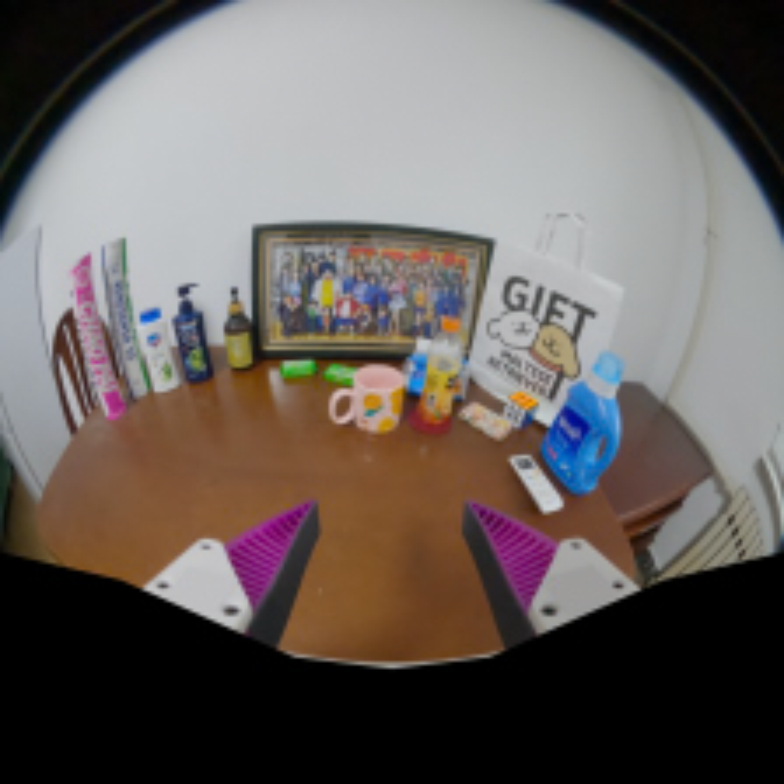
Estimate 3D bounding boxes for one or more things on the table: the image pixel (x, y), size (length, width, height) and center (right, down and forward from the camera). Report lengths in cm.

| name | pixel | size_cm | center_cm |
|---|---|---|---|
| white remote control | [526, 470] | [13.3, 5.3, 2.3] | [24.9, 16.2, 47.3] |

